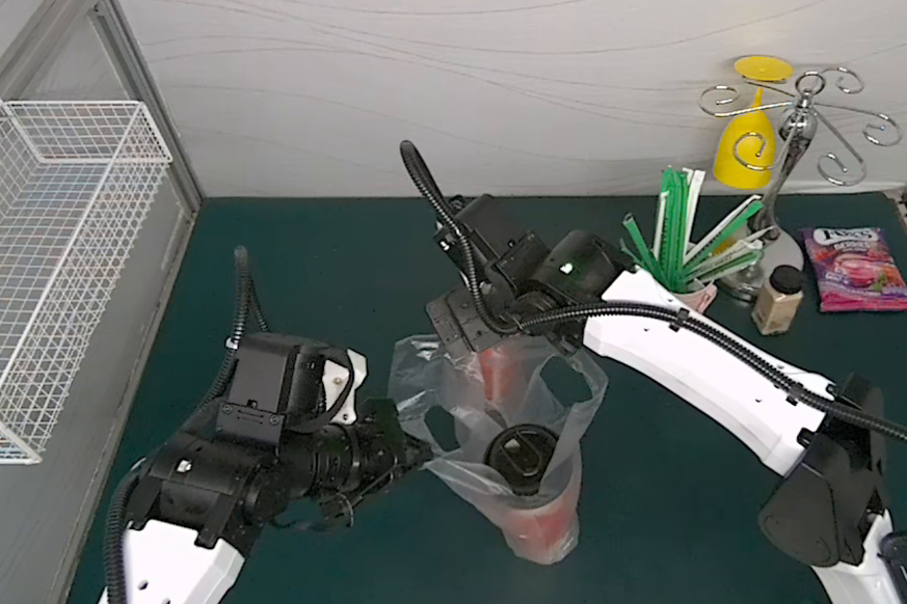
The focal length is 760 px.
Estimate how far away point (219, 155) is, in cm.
119.7
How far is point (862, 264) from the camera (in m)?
1.12
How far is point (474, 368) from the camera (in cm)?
83.3
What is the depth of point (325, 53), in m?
1.06
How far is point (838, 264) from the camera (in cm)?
112.2
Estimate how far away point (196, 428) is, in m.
0.55
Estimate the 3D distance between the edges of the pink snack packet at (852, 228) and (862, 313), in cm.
13.9
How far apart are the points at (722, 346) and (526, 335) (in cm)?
14.8
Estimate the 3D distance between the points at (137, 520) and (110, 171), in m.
0.37
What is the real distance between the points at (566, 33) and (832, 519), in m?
0.73
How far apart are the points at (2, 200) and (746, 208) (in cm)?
83.9
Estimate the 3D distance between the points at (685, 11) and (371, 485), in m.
0.72
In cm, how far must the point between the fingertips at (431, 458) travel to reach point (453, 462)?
2.5
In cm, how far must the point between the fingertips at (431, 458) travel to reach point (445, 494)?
3.7
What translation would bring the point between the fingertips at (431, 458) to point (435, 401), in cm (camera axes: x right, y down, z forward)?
-0.2, -4.5, 5.2
